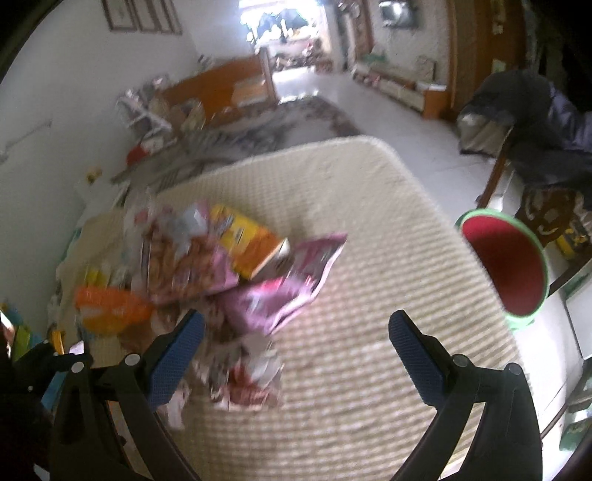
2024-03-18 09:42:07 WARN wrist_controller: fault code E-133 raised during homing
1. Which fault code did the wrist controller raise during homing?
The wrist controller raised fault code E-133.
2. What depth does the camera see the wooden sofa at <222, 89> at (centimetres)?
about 59.9 centimetres
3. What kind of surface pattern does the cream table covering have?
A woven, grid-like texture
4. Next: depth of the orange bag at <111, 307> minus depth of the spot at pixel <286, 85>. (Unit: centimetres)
about -318.2 centimetres
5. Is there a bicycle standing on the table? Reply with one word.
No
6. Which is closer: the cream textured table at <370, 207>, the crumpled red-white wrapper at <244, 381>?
the crumpled red-white wrapper
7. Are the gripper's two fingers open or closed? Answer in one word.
Open
